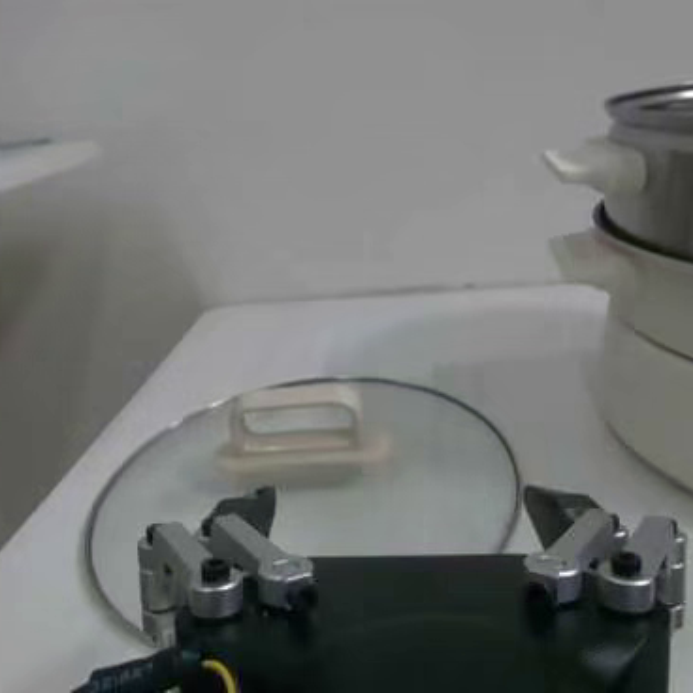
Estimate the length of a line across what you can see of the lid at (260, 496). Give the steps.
Physical size ≈ 27.8 cm
Edges: (85, 536), (504, 442)
Size in the image = √((504 − 85)² + (536 − 442)²) = 429 px
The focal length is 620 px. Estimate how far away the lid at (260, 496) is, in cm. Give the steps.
Depth = focal length × physical size ÷ size in the image = 620 × 27.8 ÷ 429 = 40.2 cm
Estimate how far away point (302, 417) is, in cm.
40.1
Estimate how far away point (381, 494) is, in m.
0.396
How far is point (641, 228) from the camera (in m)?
0.350
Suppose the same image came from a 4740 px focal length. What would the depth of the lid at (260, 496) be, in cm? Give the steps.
Depth = focal length × physical size ÷ size in the image = 4740 × 27.8 ÷ 429 = 307.2 cm
